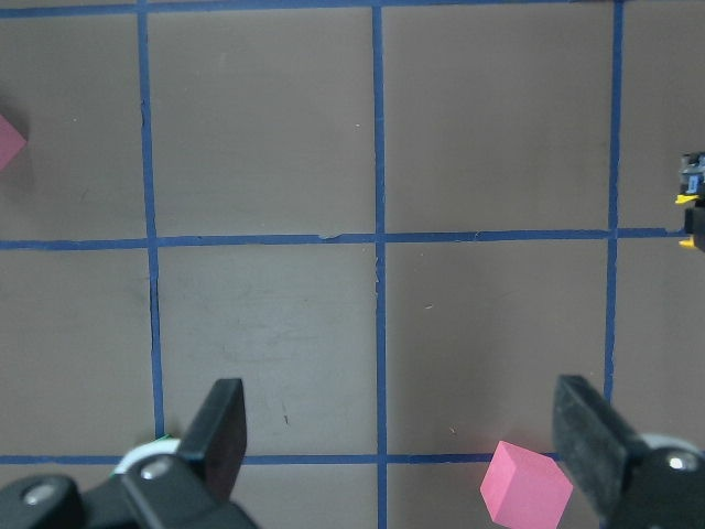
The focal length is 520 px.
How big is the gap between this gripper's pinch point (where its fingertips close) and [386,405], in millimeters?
402

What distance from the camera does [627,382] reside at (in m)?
0.54

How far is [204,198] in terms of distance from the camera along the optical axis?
53.1 centimetres

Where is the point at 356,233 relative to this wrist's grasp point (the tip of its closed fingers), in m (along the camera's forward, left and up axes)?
(0.372, 0.017, 0.069)

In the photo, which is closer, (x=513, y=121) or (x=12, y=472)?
(x=513, y=121)

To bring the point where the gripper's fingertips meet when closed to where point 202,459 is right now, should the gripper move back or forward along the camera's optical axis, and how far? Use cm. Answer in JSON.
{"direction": "back", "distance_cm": 5.0}

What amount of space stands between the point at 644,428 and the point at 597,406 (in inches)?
19.85

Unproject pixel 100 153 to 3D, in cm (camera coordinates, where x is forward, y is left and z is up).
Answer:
(52.9, 26.8, 11.2)

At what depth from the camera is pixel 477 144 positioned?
20.58 inches

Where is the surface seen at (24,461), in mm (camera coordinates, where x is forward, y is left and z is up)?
(555, 365, -215)

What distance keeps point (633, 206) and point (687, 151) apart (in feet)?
0.25

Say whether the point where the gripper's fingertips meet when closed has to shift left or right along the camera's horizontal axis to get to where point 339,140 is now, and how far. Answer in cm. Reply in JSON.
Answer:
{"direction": "left", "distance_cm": 3.3}

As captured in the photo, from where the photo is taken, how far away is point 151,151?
52.8 cm

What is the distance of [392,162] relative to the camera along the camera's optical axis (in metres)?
0.53

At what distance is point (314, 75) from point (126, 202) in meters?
0.23

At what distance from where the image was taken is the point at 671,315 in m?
0.53

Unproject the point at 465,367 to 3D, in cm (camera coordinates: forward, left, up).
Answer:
(54.0, -10.9, -11.0)

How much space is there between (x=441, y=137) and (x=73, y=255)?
400 mm

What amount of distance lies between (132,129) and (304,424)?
35.5 centimetres

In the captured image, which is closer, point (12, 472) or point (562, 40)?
point (562, 40)

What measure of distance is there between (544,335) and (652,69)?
288mm

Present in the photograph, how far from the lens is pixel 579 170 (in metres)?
0.52

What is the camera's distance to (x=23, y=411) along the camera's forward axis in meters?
0.55

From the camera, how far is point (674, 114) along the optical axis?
1.697 feet
